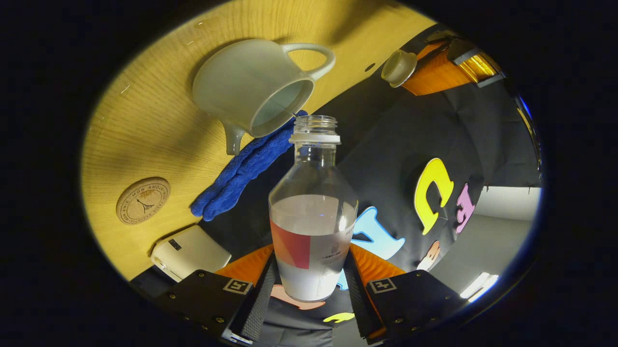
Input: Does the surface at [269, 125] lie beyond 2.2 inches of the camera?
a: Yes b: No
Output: a
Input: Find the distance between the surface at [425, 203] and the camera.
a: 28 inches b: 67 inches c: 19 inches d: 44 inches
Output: c
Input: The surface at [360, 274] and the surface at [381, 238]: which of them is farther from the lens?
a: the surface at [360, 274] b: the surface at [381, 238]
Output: b
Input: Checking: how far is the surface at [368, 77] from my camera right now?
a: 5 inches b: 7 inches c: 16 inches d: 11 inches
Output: c
